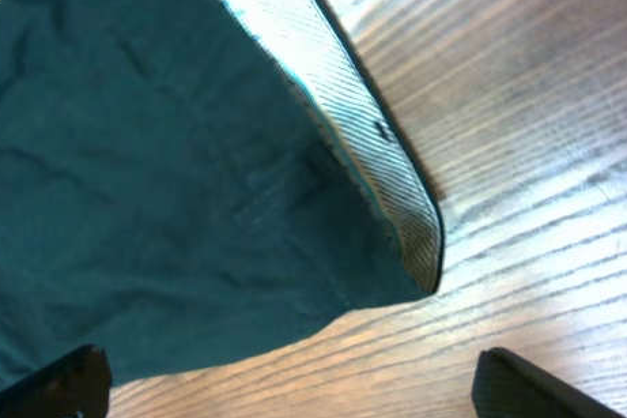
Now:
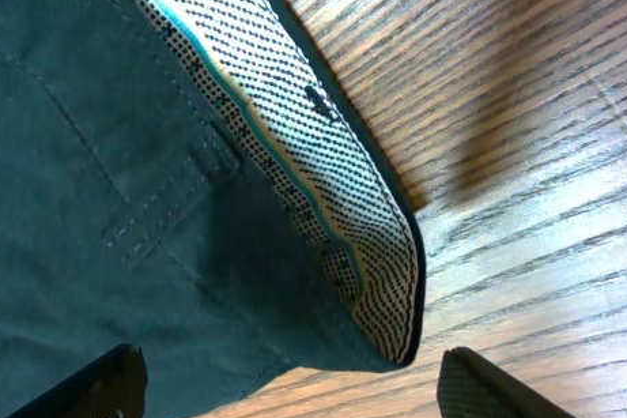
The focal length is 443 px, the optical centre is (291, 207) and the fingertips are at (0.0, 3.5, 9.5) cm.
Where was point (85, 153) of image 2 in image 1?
[226, 158]
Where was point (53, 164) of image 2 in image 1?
[200, 165]
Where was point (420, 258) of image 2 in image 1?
[442, 233]
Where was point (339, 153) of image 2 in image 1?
[391, 162]
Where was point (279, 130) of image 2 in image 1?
[354, 146]
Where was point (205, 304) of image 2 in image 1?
[297, 261]
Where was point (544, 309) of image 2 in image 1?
[524, 271]
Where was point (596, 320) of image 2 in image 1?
[558, 279]
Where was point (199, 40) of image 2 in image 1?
[311, 90]
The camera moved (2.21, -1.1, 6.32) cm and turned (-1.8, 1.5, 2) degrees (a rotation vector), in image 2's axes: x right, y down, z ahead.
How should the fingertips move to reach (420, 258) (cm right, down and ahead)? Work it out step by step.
Same point in image 1: (442, 233)
Lens distortion: small
Without the rotation = (442, 233) rotated by (1.8, -1.5, -2) degrees = (430, 214)
Shift in y = 214 − 258 = -44 px
Pixels from centre = 214 − 207 = 7 px
Depth = (focal length × move down − pixels from centre × move ahead) / shift = (443 × (-1.1) − 7 × 6.32) / (-44) = (-487.3 − 44.24) / (-44) = -531.54 / (-44) = 12.1 cm
Right of the camera = (x − centre x) × depth / focal length = (420 − 291) × 12.1 / 443 = 3.5 cm
Down from the camera = (y − centre y) × depth / focal length = (258 − 207) × 12.1 / 443 = 1.4 cm
Offset = (right, down, depth) − fingertips = (3.5, 1.4, 12.1) − (0.0, 3.5, 9.5) = (3.5, -2.1, 2.6) cm
Between the fingers? no
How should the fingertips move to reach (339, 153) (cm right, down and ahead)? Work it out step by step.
Same point in image 1: (391, 162)
Lens distortion: small
Without the rotation = (391, 162) rotated by (1.8, -1.5, -2) degrees = (377, 145)
Shift in x = 377 − 339 = 38 px
Pixels from centre = 377 − 291 = 86 px
Depth = (focal length × move right − pixels from centre × move ahead) / shift = (443 × 2.21 − 86 × 6.32) / 38 = (979.03 − 543.52) / 38 = 435.51 / 38 = 11.5 cm
Right of the camera = (x − centre x) × depth / focal length = (339 − 291) × 11.5 / 443 = 1.2 cm
Down from the camera = (y − centre y) × depth / focal length = (153 − 207) × 11.5 / 443 = -1.4 cm
Offset = (right, down, depth) − fingertips = (1.2, -1.4, 11.5) − (0.0, 3.5, 9.5) = (1.2, -4.9, 2.0) cm
Between the fingers? no
